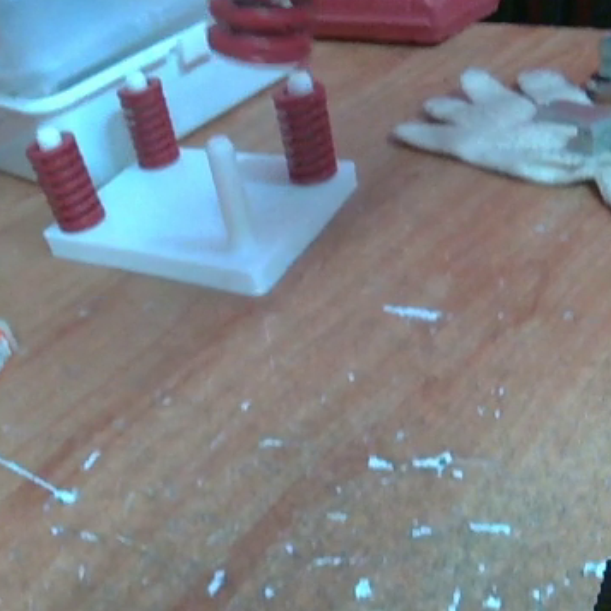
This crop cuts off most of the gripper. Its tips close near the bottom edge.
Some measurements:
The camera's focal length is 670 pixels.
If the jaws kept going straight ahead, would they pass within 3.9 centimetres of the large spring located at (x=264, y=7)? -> No.
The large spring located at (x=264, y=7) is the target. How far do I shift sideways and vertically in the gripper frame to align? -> Move the gripper 4 millimetres left and 79 millimetres up.
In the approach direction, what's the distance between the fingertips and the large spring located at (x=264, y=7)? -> Still 120 millimetres.
